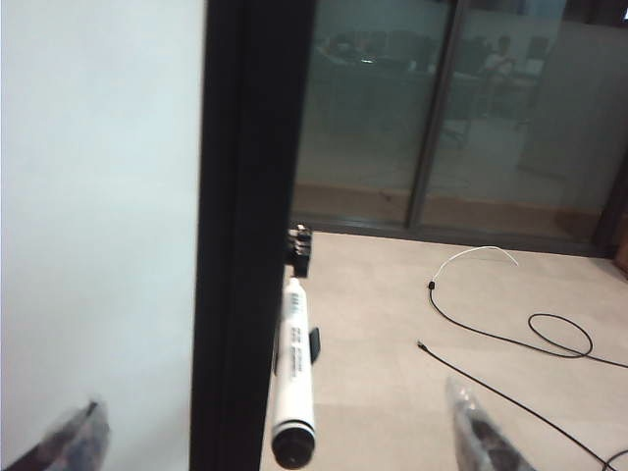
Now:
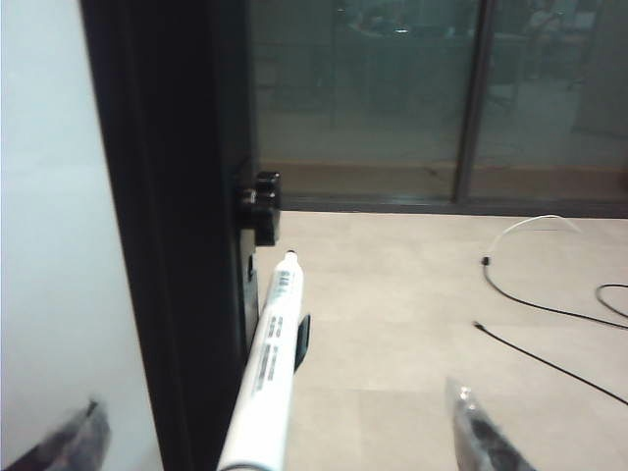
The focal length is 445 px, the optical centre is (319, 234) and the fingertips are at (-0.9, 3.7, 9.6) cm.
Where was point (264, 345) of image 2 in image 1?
[291, 347]
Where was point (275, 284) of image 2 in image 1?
[288, 302]
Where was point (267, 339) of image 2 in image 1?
[291, 343]
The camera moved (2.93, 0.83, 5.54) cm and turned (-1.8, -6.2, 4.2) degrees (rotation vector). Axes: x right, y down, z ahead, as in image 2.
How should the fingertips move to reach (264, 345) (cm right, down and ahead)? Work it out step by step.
In image 1: (291, 347)
Lens distortion: small
With the camera's turn undone = (291, 347) rotated by (1.8, 6.2, -4.2) degrees = (347, 332)
Disparity in x = 347 − 264 = 83 px
Pixels from centre = 347 − 319 = 28 px
Depth = (focal length × move right − pixels from centre × move ahead) ÷ disparity = (445 × 2.93 − 28 × 5.54) ÷ 83 = (1303.85 − 155.12) ÷ 83 = 1148.73 ÷ 83 = 13.8 cm
Right of the camera = (x − centre x) × depth ÷ focal length = (264 − 319) × 13.8 ÷ 445 = -1.7 cm
Down from the camera = (y − centre y) × depth ÷ focal length = (345 − 234) × 13.8 ÷ 445 = 3.4 cm
Offset = (right, down, depth) − fingertips = (-1.7, 3.4, 13.8) − (-0.9, 3.7, 9.6) = (-0.8, -0.3, 4.2) cm
Would the fingertips close on that exact spot? no
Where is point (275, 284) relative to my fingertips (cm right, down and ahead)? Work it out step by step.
In image 1: (288, 302)
Lens distortion: small
With the camera's turn undone = (288, 302) rotated by (1.8, 6.2, -4.2) degrees = (341, 288)
Disparity in x = 341 − 275 = 66 px
Pixels from centre = 341 − 319 = 22 px
Depth = (focal length × move right − pixels from centre × move ahead) ÷ disparity = (445 × 2.93 − 22 × 5.54) ÷ 66 = (1303.85 − 121.88) ÷ 66 = 1181.97 ÷ 66 = 17.9 cm
Right of the camera = (x − centre x) × depth ÷ focal length = (275 − 319) × 17.9 ÷ 445 = -1.8 cm
Down from the camera = (y − centre y) × depth ÷ focal length = (284 − 234) × 17.9 ÷ 445 = 2.0 cm
Offset = (right, down, depth) − fingertips = (-1.8, 2.0, 17.9) − (-0.9, 3.7, 9.6) = (-0.9, -1.7, 8.3) cm
Would the fingertips close on that exact spot? no
